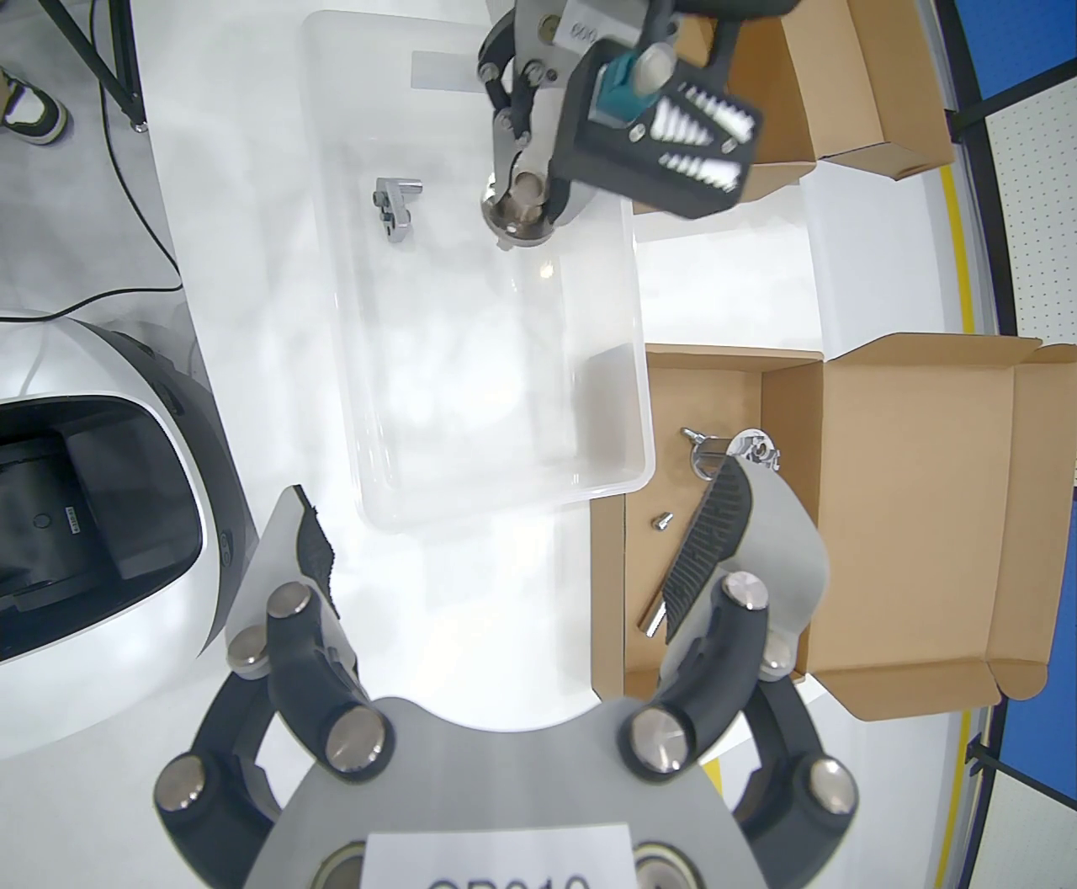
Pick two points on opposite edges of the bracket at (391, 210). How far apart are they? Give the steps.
Real size ≈ 4.5 cm
Endpoints: (385, 233), (401, 179)
Size in pixels = √((401 − 385)² + (233 − 179)²) = 56 px
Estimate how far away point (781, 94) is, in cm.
34.4
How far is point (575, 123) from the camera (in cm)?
12.1
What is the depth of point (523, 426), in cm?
35.6
